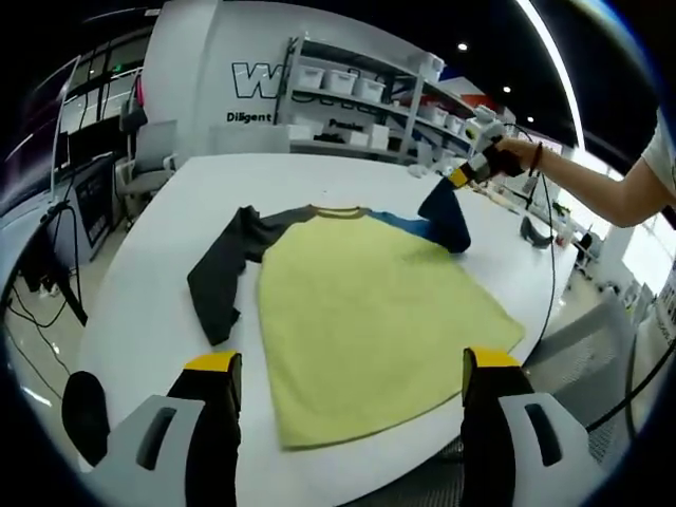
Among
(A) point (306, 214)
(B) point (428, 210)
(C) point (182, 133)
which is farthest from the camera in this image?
(C) point (182, 133)

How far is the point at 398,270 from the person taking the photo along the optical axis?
1.145 feet

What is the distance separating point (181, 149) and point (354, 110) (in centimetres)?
223.7

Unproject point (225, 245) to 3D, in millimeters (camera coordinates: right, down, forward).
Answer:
(-166, -11, 286)

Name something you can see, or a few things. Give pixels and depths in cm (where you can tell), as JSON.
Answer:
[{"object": "chair", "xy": [148, 158]}, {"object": "white table", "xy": [137, 317]}, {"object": "blue sleeve", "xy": [444, 218], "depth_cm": 40.3}]

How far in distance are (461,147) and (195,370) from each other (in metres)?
4.54

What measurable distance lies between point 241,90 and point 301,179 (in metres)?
2.22

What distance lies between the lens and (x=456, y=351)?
0.23m

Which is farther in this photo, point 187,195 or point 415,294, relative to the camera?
point 187,195

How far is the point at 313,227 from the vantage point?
405mm

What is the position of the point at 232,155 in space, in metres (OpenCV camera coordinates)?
(-0.517, -0.457, 0.893)

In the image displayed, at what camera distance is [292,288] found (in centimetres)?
27.4

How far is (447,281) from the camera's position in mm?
349

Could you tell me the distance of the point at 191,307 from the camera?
8.36 inches

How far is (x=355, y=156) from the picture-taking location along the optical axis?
284.0 centimetres

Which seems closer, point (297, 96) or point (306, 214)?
point (306, 214)

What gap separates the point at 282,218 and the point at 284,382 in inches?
12.36

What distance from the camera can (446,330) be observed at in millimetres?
256
